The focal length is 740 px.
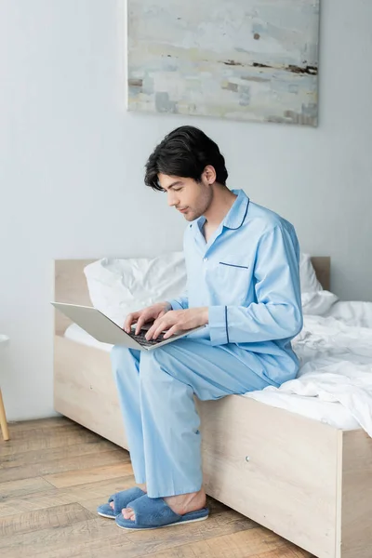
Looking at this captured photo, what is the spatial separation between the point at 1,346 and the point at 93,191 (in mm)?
791

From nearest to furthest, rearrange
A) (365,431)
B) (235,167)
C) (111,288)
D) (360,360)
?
(365,431) < (360,360) < (111,288) < (235,167)

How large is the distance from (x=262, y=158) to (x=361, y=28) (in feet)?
3.05

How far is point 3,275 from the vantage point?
9.63 feet

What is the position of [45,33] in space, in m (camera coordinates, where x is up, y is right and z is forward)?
(0.99, -0.57, 2.96)

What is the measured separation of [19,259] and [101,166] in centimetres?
52

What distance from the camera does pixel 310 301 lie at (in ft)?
10.3

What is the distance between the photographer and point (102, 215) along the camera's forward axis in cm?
312

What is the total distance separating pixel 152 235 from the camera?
3.25m

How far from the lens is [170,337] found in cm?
182

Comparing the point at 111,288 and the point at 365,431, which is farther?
the point at 111,288

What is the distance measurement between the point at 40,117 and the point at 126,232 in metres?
0.59

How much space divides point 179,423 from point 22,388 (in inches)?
52.3

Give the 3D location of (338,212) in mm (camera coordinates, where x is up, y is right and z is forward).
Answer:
(342, 783, 3787)

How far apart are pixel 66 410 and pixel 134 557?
133 centimetres

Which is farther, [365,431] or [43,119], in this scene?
[43,119]

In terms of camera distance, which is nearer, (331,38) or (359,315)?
(359,315)

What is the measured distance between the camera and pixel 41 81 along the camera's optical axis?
297cm

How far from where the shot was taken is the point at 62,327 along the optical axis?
306 centimetres

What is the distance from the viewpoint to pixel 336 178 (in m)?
3.77

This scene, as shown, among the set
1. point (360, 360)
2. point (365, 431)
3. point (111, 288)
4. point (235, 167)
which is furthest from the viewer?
point (235, 167)

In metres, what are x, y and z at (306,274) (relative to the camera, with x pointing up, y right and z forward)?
(0.02, 0.55, 3.37)

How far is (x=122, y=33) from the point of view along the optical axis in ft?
10.2
